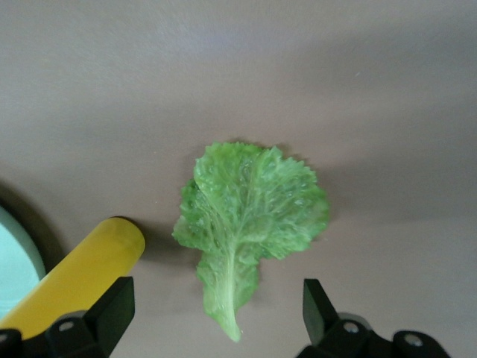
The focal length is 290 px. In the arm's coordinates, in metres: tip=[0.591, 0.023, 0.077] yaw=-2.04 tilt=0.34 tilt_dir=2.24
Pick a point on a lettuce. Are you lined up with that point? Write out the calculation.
Lettuce: at (254, 204)
Where the gripper would land: (237, 224)
Offset right in the picture ≈ 0.012 m
Offset up in the picture ≈ 0.015 m
Picture right, in the arm's axes = (cos(yaw), sin(yaw)) = (cos(-2.04), sin(-2.04)) = (-0.452, -0.892)
Picture up, in the arm's axes = (-sin(yaw), cos(yaw)) = (0.892, -0.452)
Move = offset right × picture right + offset up × picture up = 0.012 × (-0.452, -0.892) + 0.015 × (0.892, -0.452) = (0.008, -0.017) m
Goal = tip + move = (0.591, 0.023) + (0.008, -0.017) = (0.599, 0.006) m
Distance to move = √(0.008² + (-0.017)²) = 0.019 m
Lined up (within 0.02 m)? 0.019 < 0.02, so yes
